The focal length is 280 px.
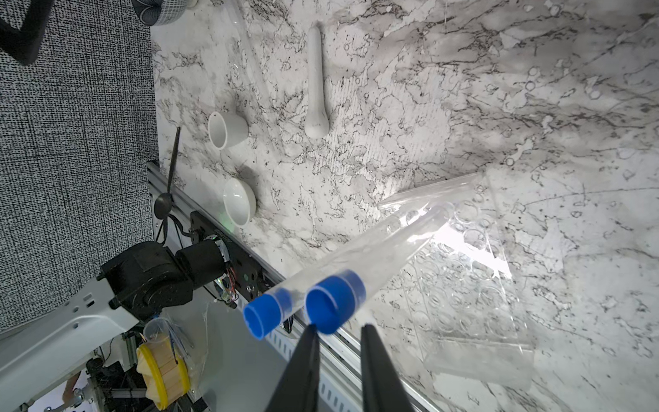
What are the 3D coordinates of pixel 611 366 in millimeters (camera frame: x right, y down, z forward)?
(183, 97, 184)

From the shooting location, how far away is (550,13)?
0.505ft

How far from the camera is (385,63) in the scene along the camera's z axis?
8.95 inches

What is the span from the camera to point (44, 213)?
21.76 inches

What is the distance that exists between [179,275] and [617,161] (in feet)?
1.513

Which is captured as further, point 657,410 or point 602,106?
point 657,410

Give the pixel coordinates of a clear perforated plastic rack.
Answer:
(480, 309)

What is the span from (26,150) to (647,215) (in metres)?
0.787

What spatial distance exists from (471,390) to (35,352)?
45.1 cm

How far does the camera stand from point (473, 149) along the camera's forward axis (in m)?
0.202

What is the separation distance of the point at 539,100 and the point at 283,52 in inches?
9.67

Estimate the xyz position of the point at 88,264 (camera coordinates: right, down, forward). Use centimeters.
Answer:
(-52.5, 11.7, 64.7)

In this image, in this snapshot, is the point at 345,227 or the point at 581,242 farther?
the point at 345,227

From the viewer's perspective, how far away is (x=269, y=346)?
1.528 feet

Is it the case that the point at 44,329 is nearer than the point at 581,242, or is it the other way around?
the point at 581,242

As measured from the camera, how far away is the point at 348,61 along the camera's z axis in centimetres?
25.0

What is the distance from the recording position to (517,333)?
8.55 inches

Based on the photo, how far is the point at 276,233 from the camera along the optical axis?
388 mm
